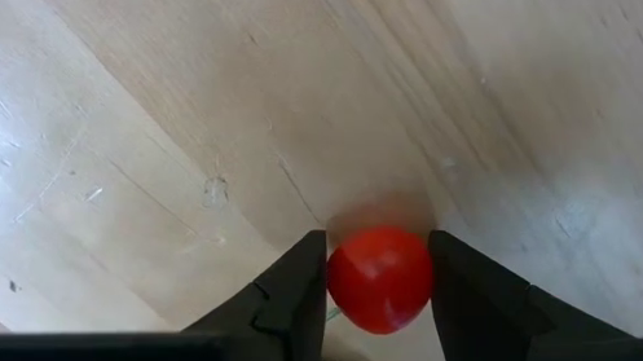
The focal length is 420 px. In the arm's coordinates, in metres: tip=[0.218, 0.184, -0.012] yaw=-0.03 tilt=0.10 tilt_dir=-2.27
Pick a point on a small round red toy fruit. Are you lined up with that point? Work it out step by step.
Small round red toy fruit: pixel (379, 278)
Spot straight below the gripper: (386, 253)
Offset right in the image: about -0.002 m
Offset up in the image: about 0.005 m, after correcting for the viewing angle (in raw pixels, the point is below the landing spot)
Image right, in the arm's axes = (cos(yaw), sin(yaw)) = (cos(-0.03), sin(-0.03)) = (1.000, -0.030)
Image up, in the arm's axes = (-sin(yaw), cos(yaw)) = (0.030, 1.000)
Move = offset right * image right + offset up * image up = -0.002 * (1.000, -0.030) + 0.005 * (0.030, 1.000) = (-0.002, 0.005) m
Target = tip + move = (0.218, 0.184) + (-0.002, 0.005) = (0.216, 0.189) m
Length of the move = sqrt((-0.002)^2 + 0.005^2) = 0.005 m
Lined up (within 0.02 m)? 0.005 < 0.02, so yes
